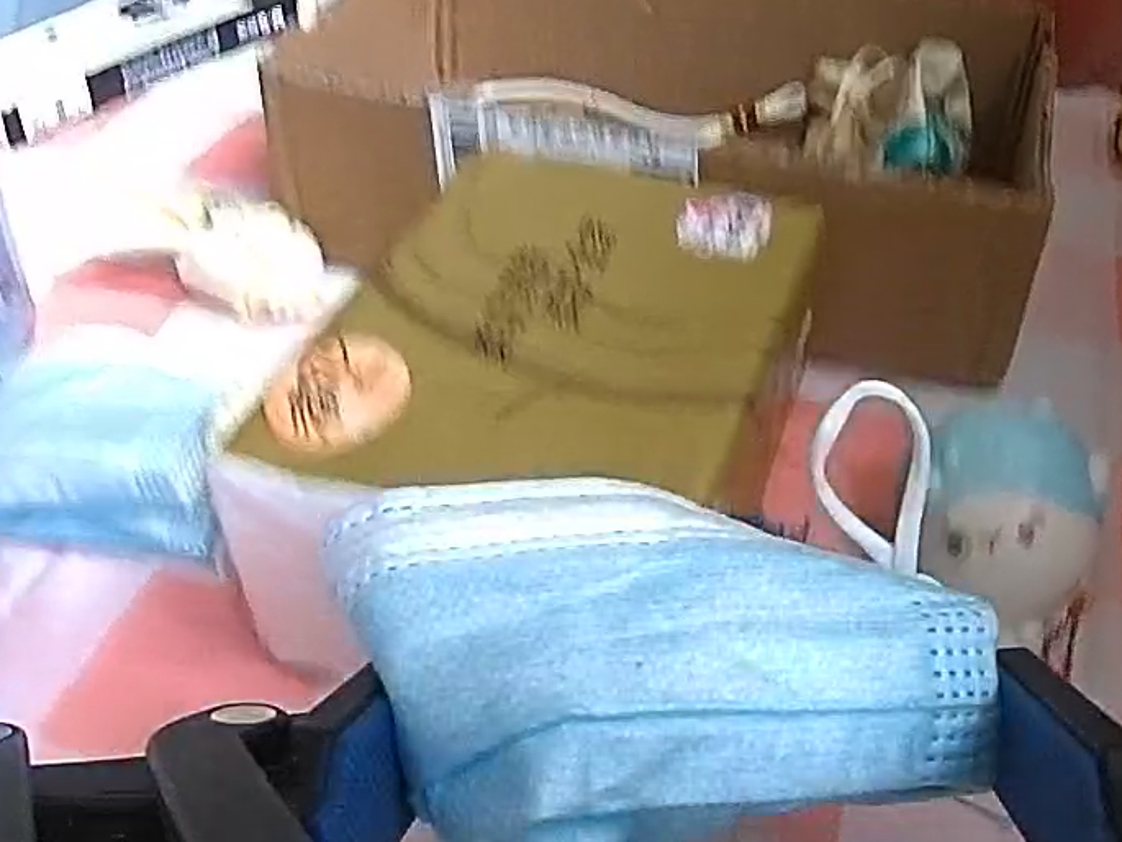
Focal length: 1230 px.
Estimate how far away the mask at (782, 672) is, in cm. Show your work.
Physical span ≈ 5.9 cm
Opposite edges: (389, 697), (997, 659)
Apparent span = √((997 - 389)² + (697 - 659)²) = 609 px
Distance from the camera = focal length · physical span / apparent span = 1230 · 5.9 / 609 = 11.9 cm
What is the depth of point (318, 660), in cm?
24.3
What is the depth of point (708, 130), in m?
0.437
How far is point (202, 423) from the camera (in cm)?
26.2
